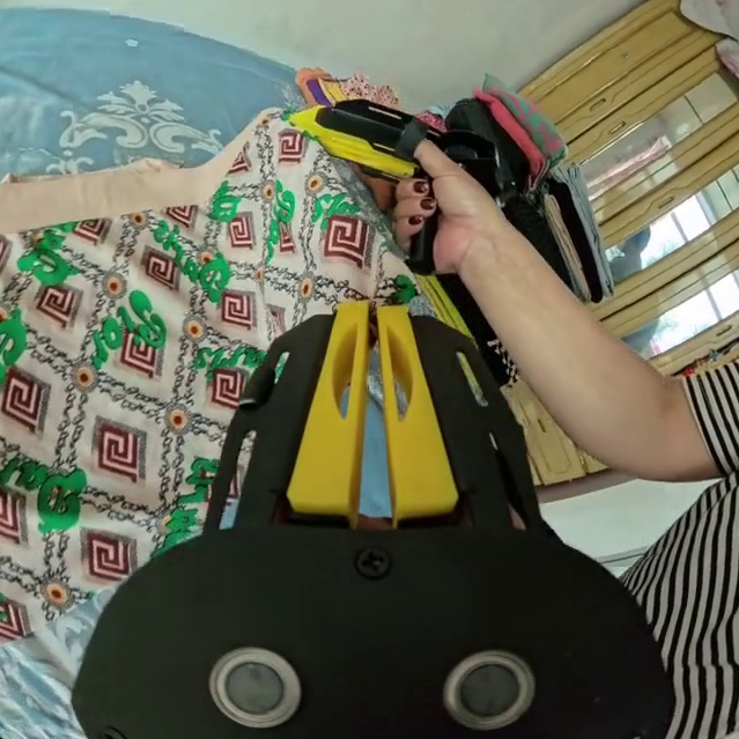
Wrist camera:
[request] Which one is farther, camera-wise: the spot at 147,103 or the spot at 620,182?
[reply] The spot at 620,182.
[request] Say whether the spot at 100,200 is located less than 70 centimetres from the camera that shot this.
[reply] Yes.
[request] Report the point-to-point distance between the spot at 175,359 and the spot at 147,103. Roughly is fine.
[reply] Approximately 51 centimetres.
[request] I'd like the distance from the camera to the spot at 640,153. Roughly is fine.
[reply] Approximately 116 centimetres.
